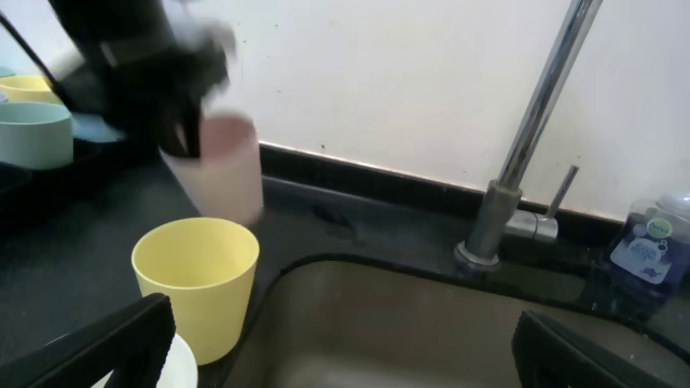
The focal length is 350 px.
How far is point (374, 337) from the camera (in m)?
0.325
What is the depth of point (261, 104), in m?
0.499
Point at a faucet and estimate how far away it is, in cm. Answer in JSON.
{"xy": [522, 157], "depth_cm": 35.7}
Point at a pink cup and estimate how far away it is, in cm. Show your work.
Position in the image: (229, 174)
Endpoints: (201, 130), (258, 217)
Apparent span = √((258 − 201)² + (217 − 130)²) = 104 px
Physical span ≈ 8.9 cm
Distance = focal length × physical span / apparent span = 350 × 8.9 / 104 = 30.0 cm
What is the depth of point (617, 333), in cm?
35.8
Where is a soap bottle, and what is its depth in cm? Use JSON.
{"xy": [652, 248], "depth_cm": 42.5}
